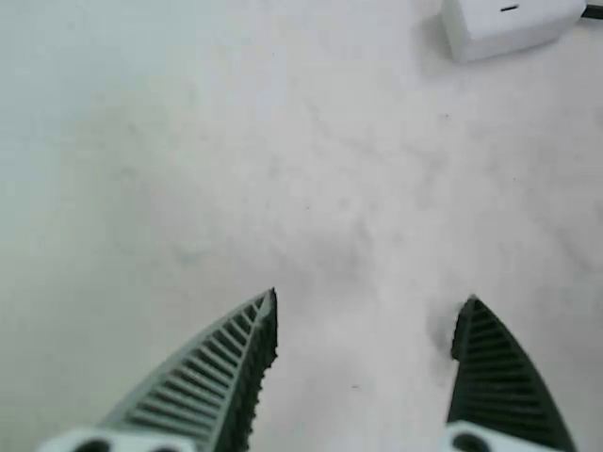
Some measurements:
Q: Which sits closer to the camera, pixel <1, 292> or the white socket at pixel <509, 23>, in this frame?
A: the white socket at pixel <509, 23>
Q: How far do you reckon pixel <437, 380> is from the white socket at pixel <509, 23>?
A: 143 mm
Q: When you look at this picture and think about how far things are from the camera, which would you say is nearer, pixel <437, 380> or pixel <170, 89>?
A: pixel <437, 380>
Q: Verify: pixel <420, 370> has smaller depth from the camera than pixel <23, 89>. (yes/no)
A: yes
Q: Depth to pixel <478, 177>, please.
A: 178 mm
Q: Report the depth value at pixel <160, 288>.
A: 189 mm
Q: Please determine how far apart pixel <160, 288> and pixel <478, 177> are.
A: 145 mm
